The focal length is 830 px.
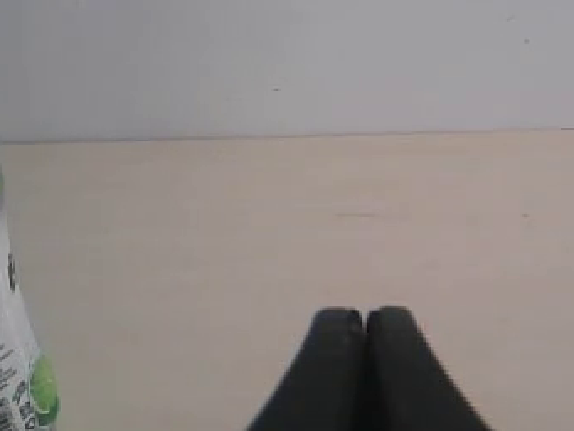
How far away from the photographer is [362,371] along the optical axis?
3.91 inches

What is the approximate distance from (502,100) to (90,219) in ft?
1.118

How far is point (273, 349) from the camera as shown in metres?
0.467

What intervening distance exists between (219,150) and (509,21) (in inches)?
10.24

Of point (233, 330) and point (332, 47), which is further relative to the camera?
point (332, 47)

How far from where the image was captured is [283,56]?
0.680 meters

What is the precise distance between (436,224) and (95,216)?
24.6cm

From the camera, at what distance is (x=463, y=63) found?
0.664 m

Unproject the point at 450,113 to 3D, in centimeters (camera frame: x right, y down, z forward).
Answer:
(13.8, -8.6, 69.0)

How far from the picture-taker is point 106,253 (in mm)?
572

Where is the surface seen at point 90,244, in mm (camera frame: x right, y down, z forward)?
(-133, 19, 583)

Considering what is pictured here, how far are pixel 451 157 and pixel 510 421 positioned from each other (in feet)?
0.952

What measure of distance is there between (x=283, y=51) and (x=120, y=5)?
0.136 m

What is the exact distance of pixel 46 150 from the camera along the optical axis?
0.727 m

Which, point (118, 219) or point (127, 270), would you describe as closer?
point (127, 270)

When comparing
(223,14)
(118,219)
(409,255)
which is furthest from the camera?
(223,14)

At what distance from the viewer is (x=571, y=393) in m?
0.414

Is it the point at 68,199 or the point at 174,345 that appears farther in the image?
the point at 68,199

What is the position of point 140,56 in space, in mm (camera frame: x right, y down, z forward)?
(-122, -133, 696)

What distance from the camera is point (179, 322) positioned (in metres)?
0.498

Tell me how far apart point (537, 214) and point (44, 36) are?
0.422m

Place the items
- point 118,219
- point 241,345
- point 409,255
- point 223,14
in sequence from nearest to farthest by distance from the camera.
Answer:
point 241,345, point 409,255, point 118,219, point 223,14

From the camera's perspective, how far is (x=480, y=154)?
65.1 cm
